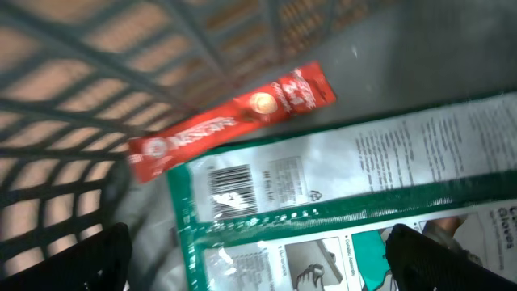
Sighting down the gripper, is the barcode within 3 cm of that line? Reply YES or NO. NO
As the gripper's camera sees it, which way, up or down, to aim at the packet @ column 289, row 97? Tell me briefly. Up from the camera's view.
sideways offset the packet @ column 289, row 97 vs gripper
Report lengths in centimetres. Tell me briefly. Approximately 2.3 cm to the right.
